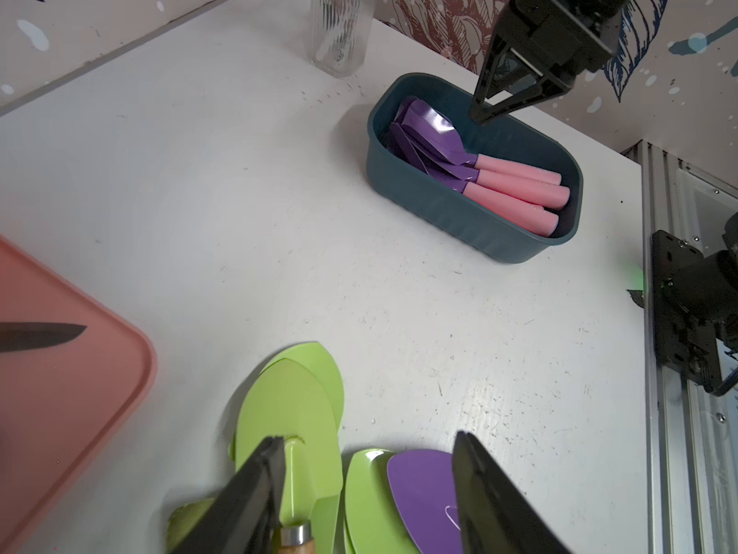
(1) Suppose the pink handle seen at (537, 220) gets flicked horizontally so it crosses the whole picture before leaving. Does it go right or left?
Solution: left
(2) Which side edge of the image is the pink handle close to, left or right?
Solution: right
